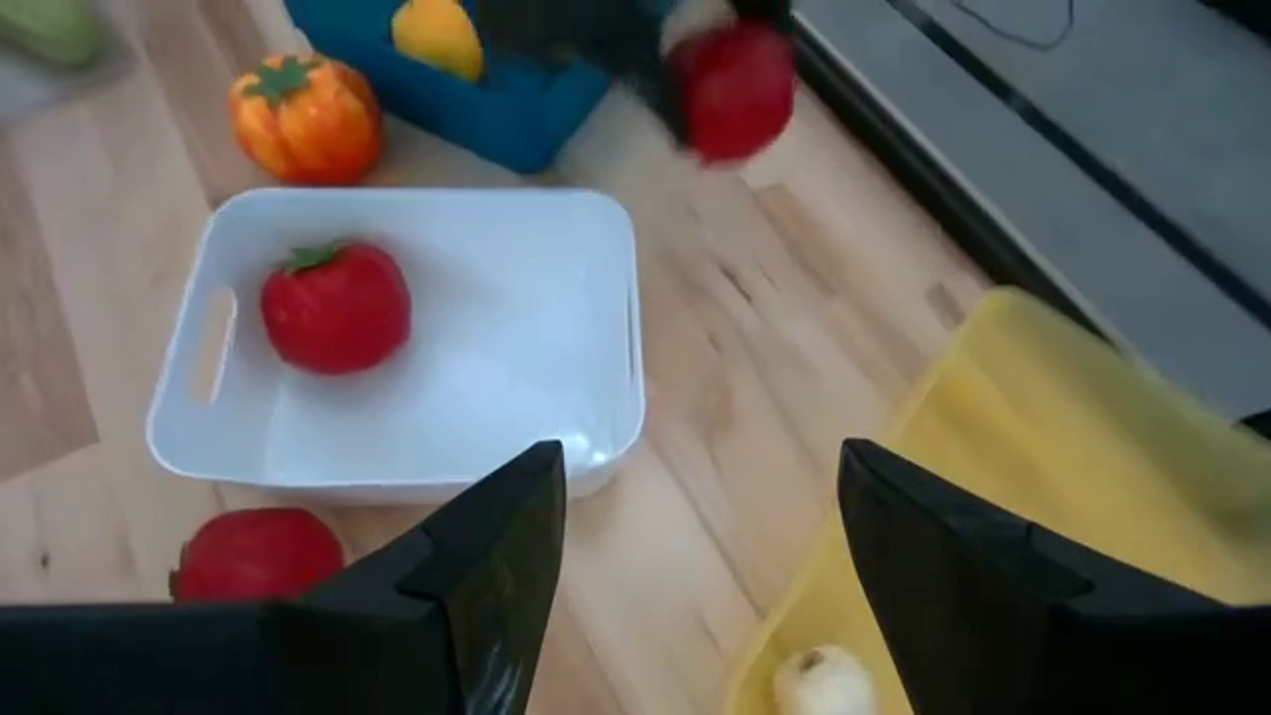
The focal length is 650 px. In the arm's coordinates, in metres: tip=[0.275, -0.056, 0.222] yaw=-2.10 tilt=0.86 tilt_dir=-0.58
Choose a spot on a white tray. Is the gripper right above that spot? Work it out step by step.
White tray: pixel (513, 374)
Where the gripper would land: (634, 626)
Offset right in the picture ≈ -0.068 m
Offset up in the picture ≈ 0.127 m
Picture right, in the arm's axes = (cos(yaw), sin(yaw)) = (cos(-2.10), sin(-2.10)) = (-0.505, -0.863)
Picture up, in the arm's axes = (-sin(yaw), cos(yaw)) = (0.863, -0.505)
Move = offset right × picture right + offset up × picture up = -0.068 × (-0.505, -0.863) + 0.127 × (0.863, -0.505) = (0.144, -0.005) m
Target = tip + move = (0.275, -0.056) + (0.144, -0.005) = (0.419, -0.061) m
Distance to move = √(0.144² + (-0.005)²) = 0.144 m
Lined up (within 0.02 m)? 0.144 ≥ 0.02, so no
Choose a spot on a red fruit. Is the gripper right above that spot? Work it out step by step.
Red fruit: pixel (338, 294)
Where the gripper would land: (634, 626)
Offset right in the picture ≈ -0.142 m
Offset up in the picture ≈ 0.135 m
Picture right, in the arm's axes = (cos(yaw), sin(yaw)) = (cos(-2.10), sin(-2.10)) = (-0.505, -0.863)
Picture up, in the arm's axes = (-sin(yaw), cos(yaw)) = (0.863, -0.505)
Move = offset right × picture right + offset up × picture up = -0.142 × (-0.505, -0.863) + 0.135 × (0.863, -0.505) = (0.188, 0.054) m
Target = tip + move = (0.275, -0.056) + (0.188, 0.054) = (0.463, -0.002) m
Distance to move = √(0.188² + 0.054²) = 0.196 m
Lined up (within 0.02 m)? 0.196 ≥ 0.02, so no
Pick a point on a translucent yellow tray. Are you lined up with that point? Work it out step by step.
Translucent yellow tray: pixel (1043, 424)
Where the gripper would land: (634, 626)
Offset right in the picture ≈ 0.235 m
Offset up in the picture ≈ 0.110 m
Picture right, in the arm's axes = (cos(yaw), sin(yaw)) = (cos(-2.10), sin(-2.10)) = (-0.505, -0.863)
Picture up, in the arm's axes = (-sin(yaw), cos(yaw)) = (0.863, -0.505)
Move = offset right × picture right + offset up × picture up = 0.235 × (-0.505, -0.863) + 0.110 × (0.863, -0.505) = (-0.024, -0.258) m
Target = tip + move = (0.275, -0.056) + (-0.024, -0.258) = (0.251, -0.314) m
Distance to move = √((-0.024)² + (-0.258)²) = 0.259 m
Lined up (within 0.02 m)? 0.259 ≥ 0.02, so no
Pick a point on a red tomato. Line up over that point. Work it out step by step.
Red tomato: pixel (729, 60)
Where the gripper would land: (634, 626)
Offset right in the picture ≈ 0.036 m
Offset up in the picture ≈ 0.225 m
Picture right, in the arm's axes = (cos(yaw), sin(yaw)) = (cos(-2.10), sin(-2.10)) = (-0.505, -0.863)
Picture up, in the arm's axes = (-sin(yaw), cos(yaw)) = (0.863, -0.505)
Move = offset right × picture right + offset up × picture up = 0.036 × (-0.505, -0.863) + 0.225 × (0.863, -0.505) = (0.176, -0.145) m
Target = tip + move = (0.275, -0.056) + (0.176, -0.145) = (0.451, -0.201) m
Distance to move = √(0.176² + (-0.145)²) = 0.228 m
Lined up already (within 0.02 m)? 0.228 ≥ 0.02, so no
